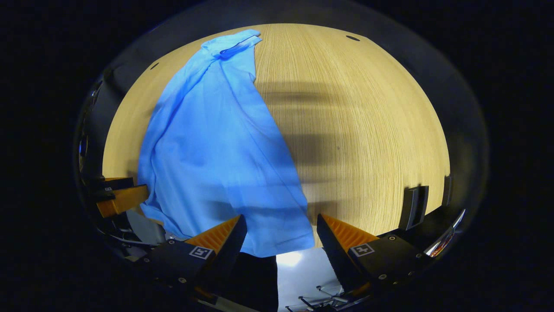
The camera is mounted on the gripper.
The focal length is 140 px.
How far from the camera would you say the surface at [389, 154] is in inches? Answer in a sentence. The z-distance from the camera to the surface at [389, 154] is 5.9 inches.
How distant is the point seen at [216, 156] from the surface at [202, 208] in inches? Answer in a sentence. The distance of the surface at [202, 208] from the point seen at [216, 156] is about 3.1 inches.
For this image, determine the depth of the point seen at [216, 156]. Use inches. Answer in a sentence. The camera sees the point seen at [216, 156] at a depth of 6.3 inches.
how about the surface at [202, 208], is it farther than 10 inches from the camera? no
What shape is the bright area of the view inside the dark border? Roughly oval
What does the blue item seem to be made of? Fabric
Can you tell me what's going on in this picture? A robot gripper's wide-angle camera looks at a piece of blue cloth spread over a light wood-grain surface.
